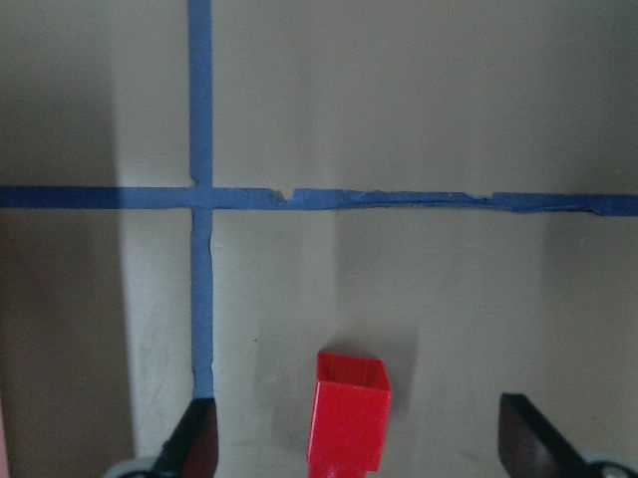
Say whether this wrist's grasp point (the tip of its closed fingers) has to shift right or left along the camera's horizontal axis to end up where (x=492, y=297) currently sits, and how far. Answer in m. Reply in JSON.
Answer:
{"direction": "right", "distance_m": 0.067}

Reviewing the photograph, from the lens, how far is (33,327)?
0.21m

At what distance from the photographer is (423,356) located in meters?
0.22

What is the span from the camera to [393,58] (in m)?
0.20

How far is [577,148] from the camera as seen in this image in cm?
20.4

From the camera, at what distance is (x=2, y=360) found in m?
0.22

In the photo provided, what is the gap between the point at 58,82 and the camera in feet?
0.66

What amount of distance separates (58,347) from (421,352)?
6.68 inches

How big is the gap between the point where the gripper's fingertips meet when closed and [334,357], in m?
0.06

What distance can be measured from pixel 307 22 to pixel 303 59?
1.5 centimetres

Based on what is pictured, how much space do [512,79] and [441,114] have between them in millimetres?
34

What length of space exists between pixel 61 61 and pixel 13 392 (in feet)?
0.51

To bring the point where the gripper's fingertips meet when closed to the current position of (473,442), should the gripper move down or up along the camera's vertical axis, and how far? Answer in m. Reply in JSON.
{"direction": "down", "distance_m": 0.041}

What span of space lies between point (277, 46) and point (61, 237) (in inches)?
5.06

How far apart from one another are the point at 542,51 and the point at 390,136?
0.243 ft

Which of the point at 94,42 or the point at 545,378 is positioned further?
the point at 545,378

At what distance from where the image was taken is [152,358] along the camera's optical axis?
0.22m

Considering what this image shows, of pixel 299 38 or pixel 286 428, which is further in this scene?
pixel 286 428

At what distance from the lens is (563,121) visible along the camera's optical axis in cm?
20.2

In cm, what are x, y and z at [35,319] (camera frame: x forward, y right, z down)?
(21.4, -13.2, 3.7)

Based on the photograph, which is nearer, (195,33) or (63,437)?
(195,33)

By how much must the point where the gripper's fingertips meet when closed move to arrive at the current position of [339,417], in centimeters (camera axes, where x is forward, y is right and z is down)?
(2.8, -0.4, 1.5)

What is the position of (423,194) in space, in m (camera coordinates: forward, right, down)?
(0.206, 0.045, -0.020)

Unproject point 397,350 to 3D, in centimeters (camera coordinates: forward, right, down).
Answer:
(21.7, 3.6, 5.2)

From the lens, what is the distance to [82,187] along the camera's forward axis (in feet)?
0.68
